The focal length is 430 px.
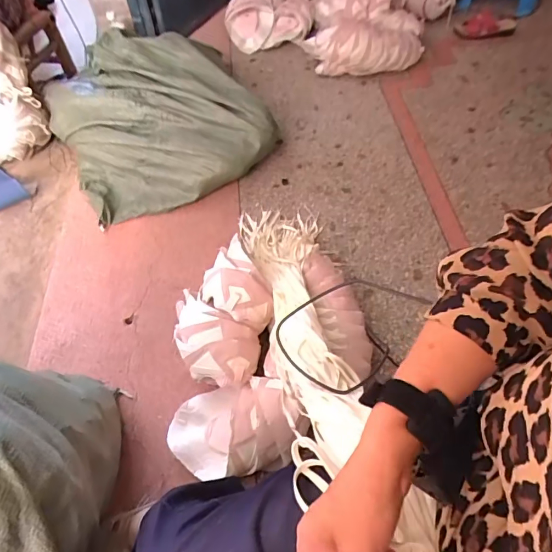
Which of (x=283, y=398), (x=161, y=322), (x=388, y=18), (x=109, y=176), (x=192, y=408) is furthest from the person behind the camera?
(x=388, y=18)

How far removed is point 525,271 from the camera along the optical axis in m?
0.296

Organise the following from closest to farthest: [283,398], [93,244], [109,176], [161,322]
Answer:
[283,398]
[161,322]
[93,244]
[109,176]

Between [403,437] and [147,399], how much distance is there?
743 millimetres

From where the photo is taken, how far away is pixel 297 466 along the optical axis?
0.399 metres

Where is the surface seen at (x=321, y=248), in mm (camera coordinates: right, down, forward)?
(120, -73, 1132)

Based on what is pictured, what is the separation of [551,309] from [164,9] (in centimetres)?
191.5

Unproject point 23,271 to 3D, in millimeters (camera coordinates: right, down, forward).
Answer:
(-685, -11, 1171)

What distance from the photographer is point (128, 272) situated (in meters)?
1.105

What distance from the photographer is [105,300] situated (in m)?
1.071

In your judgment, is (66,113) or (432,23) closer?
(66,113)

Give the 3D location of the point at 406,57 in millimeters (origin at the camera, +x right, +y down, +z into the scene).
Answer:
(479, -804, 1583)

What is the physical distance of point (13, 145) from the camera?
1.344 metres

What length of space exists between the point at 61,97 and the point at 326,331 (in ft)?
3.299

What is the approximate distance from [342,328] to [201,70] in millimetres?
902

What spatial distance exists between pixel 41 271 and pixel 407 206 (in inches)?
40.44

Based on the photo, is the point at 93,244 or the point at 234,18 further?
the point at 234,18

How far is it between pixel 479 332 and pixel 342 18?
5.634ft

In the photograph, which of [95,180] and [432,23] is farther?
[432,23]

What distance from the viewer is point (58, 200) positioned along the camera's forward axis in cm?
130.6

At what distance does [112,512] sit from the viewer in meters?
0.775

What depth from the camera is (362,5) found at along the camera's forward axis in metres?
1.678

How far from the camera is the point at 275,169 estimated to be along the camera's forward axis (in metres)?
1.339
